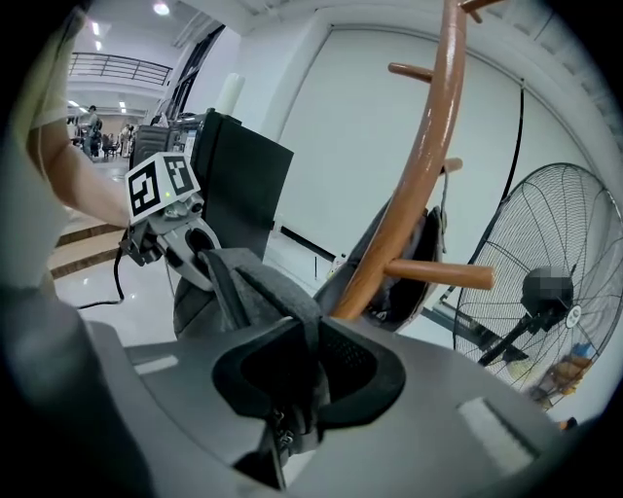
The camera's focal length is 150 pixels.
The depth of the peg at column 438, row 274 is 9.5 centimeters.
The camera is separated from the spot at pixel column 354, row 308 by 16.2 centimeters.
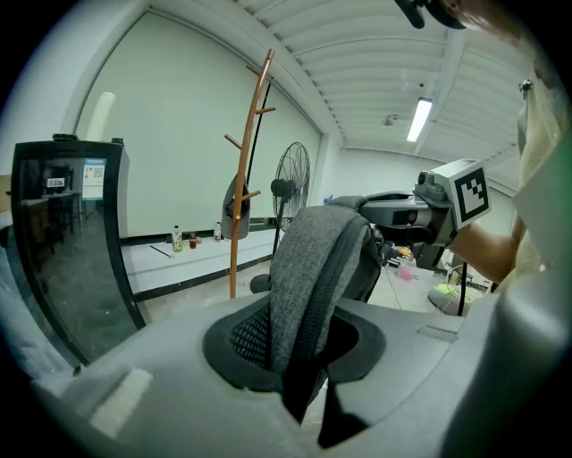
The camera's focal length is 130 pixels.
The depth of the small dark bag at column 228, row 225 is 59.4 centimeters.
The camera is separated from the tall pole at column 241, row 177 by 53.2 centimeters.
